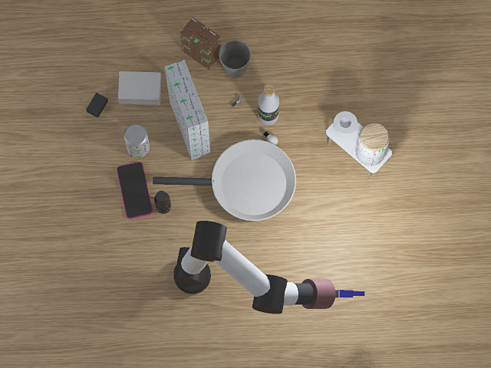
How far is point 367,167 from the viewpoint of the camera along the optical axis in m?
4.378

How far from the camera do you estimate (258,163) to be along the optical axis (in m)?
4.482

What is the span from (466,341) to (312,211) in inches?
22.29

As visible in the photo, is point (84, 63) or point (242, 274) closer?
point (242, 274)

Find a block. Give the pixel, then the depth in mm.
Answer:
(97, 105), 4508 mm

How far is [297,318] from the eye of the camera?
171.79 inches

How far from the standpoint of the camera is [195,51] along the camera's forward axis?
4496 millimetres

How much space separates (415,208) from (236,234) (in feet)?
1.692

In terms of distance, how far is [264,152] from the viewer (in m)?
4.485

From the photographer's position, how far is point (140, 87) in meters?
4.499

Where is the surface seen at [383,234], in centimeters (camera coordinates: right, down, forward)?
(39.1, 14.5, 442.9)

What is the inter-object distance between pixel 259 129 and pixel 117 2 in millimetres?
577

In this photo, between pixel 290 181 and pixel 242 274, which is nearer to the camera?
pixel 242 274

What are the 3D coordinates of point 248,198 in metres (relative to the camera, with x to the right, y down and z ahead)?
(0.010, 0.043, 4.453)

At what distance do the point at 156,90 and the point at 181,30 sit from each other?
0.219m

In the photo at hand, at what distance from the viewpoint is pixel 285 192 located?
4454mm

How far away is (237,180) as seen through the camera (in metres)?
4.468

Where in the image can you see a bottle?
[268, 106]
